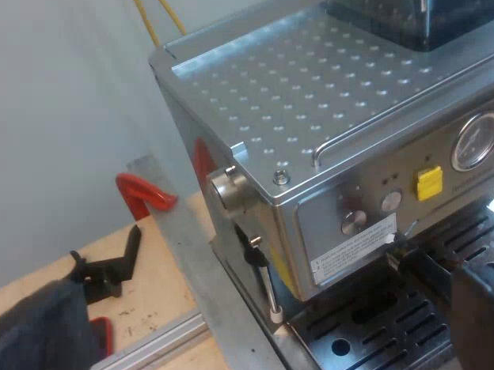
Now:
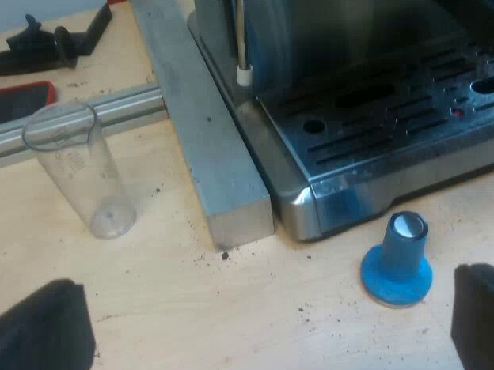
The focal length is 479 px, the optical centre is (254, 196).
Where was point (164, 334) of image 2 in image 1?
out of view
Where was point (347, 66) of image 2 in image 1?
[353, 280]
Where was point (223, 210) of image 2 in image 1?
out of view
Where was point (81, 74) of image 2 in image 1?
[128, 300]
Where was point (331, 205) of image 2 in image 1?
out of view
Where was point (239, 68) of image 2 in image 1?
[271, 311]
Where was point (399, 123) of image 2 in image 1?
[408, 334]
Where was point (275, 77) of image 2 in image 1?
[299, 305]
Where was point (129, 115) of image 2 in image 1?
[180, 342]
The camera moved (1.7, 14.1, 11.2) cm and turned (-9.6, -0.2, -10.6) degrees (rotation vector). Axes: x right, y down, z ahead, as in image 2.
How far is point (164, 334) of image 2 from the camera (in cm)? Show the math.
In image 1: out of view, so can't triangulate
Depth by eye ≈ 34.4 cm
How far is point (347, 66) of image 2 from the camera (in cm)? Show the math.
In image 1: (353, 280)
Lens distortion: small
With the camera's turn undone = (353, 280) rotated by (9.6, 0.2, 10.6) degrees = (343, 216)
Disparity in y = 216 - 66 = 150 px
Pixels from centre = 216 - 196 = 20 px
Depth = (focal length × move down - pixels from centre × move ahead) / disparity = (479 × 14.1 - 20 × 11.2) / 150 = (6753.9 - 224) / 150 = 6529.9 / 150 = 43.5 cm
